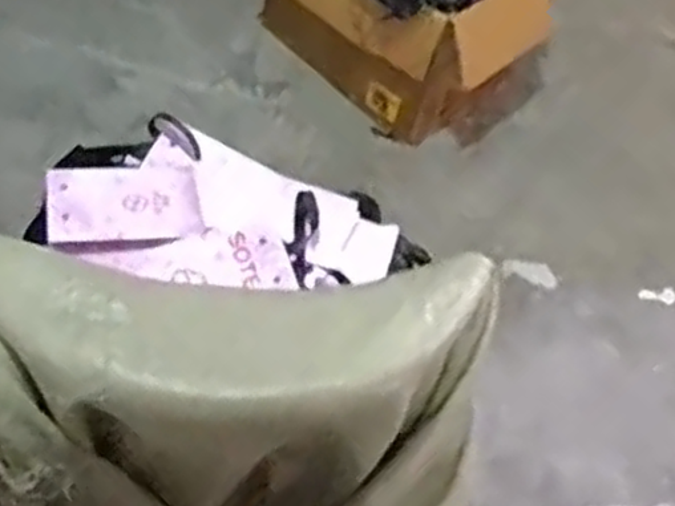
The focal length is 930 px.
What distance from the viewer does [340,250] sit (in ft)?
3.612

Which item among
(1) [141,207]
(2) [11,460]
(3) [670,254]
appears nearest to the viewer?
(2) [11,460]

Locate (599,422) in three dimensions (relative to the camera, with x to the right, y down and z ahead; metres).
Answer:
(0.412, 0.273, 1.594)

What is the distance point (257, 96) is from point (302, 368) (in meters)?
1.189

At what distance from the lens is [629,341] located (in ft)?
5.484

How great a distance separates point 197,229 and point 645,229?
39.70 inches

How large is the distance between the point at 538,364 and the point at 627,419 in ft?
0.538

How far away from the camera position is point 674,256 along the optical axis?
1.723m

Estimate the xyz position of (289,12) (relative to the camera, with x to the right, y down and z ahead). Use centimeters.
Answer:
(-10.6, -49.6, 191.5)

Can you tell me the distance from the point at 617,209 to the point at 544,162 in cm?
15.6

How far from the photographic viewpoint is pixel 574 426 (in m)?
1.593

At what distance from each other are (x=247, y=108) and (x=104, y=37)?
1.288 feet

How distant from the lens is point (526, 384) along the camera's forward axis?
165.1cm

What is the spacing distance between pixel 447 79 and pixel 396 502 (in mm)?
878

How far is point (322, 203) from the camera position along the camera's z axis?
3.686 feet

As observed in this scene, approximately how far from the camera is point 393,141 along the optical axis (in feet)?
5.998

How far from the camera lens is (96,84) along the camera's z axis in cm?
172.0

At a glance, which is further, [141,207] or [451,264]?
[141,207]

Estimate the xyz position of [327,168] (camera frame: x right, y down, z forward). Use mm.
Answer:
(-25, -161, 1774)

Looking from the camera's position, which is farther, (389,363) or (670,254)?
(670,254)

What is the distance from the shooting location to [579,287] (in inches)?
68.29

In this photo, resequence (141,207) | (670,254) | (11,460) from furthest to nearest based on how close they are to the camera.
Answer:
1. (670,254)
2. (141,207)
3. (11,460)
